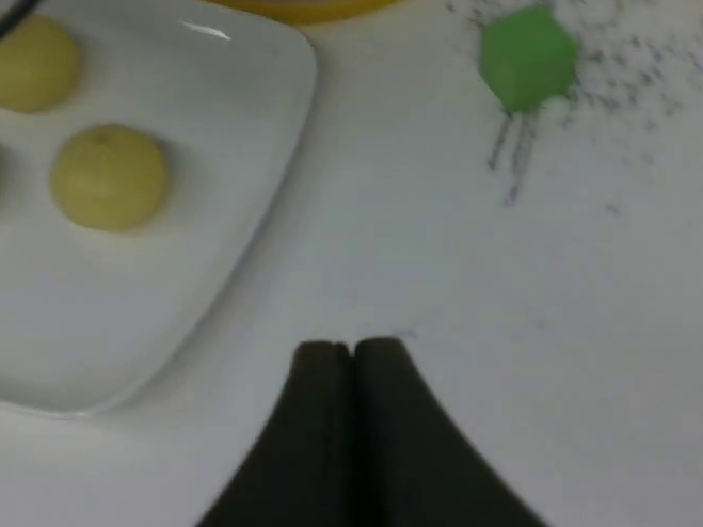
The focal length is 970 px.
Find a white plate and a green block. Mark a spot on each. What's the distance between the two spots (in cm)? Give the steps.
White plate: pixel (40, 310), depth ≈ 44.5 cm
Green block: pixel (528, 49), depth ≈ 46.5 cm
Difference across the image ≈ 25.9 cm
Depth difference = 46.5 - 44.5 = 2.0 cm
Distance = sqrt(difference across the image^2 + depth difference^2) = sqrt(25.9^2 + 2.0^2) = 26.0 cm
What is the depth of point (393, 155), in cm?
47.8
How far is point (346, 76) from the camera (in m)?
0.511
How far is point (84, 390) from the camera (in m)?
0.420
